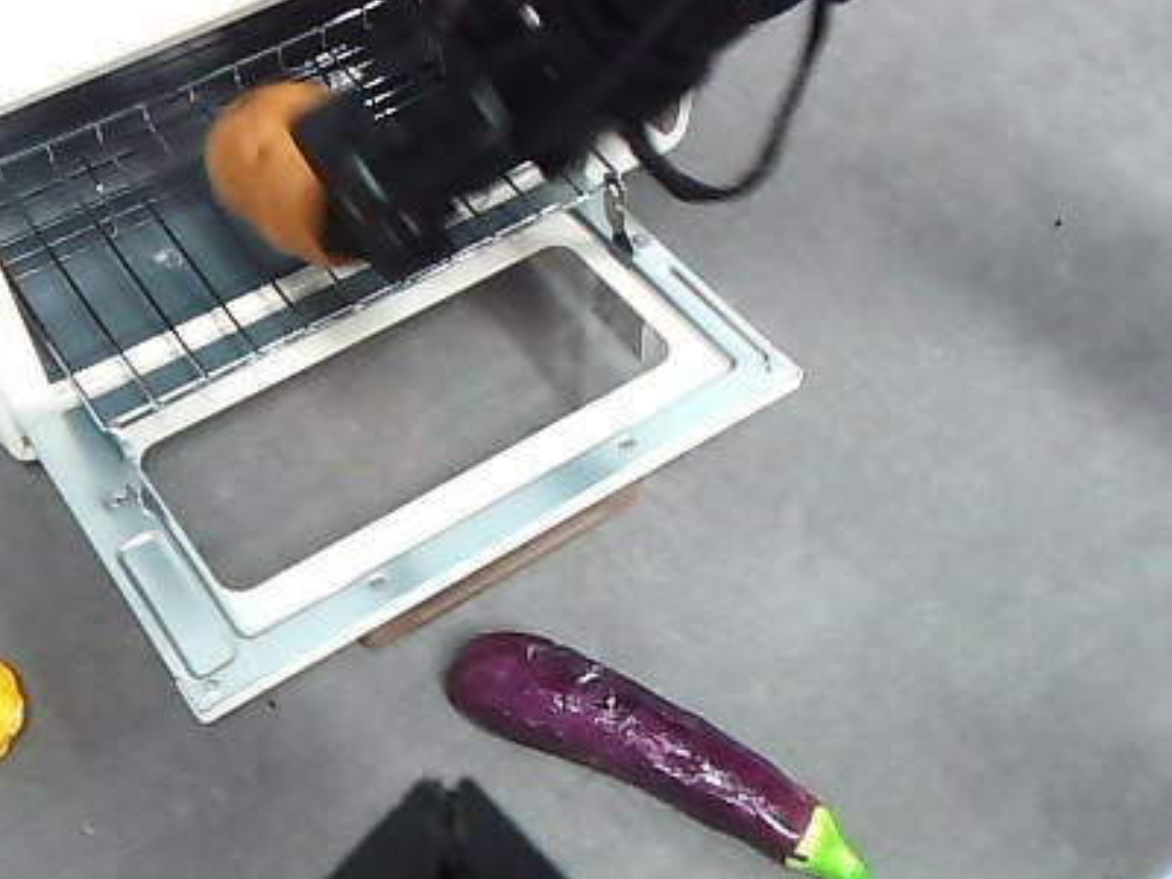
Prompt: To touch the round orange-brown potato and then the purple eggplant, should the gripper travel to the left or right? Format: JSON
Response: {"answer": "right"}

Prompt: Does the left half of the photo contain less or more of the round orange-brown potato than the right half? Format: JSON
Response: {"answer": "more"}

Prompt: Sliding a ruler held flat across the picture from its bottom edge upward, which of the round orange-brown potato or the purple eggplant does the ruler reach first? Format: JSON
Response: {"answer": "the purple eggplant"}

